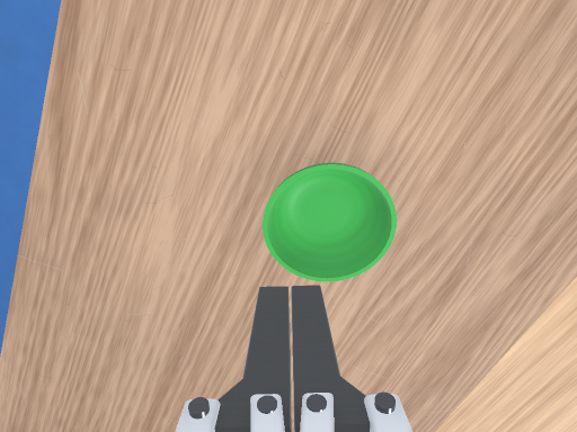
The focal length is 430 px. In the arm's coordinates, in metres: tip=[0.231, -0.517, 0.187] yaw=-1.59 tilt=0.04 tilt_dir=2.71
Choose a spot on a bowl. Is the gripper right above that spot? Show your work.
Bowl: pixel (329, 222)
Where the gripper would land: (291, 176)
Gap right in the picture ≈ 0.025 m
Gap up in the picture ≈ -0.043 m
Picture right, in the arm's axes = (cos(yaw), sin(yaw)) = (cos(-1.59), sin(-1.59)) = (-0.019, -1.000)
Picture up, in the arm's axes = (-sin(yaw), cos(yaw)) = (1.000, -0.019)
Move = gap right * picture right + gap up * picture up = 0.025 * (-0.019, -1.000) + (-0.043) * (1.000, -0.019) = (-0.043, -0.024) m
Target = tip + move = (0.231, -0.517) + (-0.043, -0.024) = (0.188, -0.541) m
Distance to move = sqrt((-0.043)^2 + (-0.024)^2) = 0.049 m
Lined up (within 0.02 m)? 0.049 >= 0.02, so no
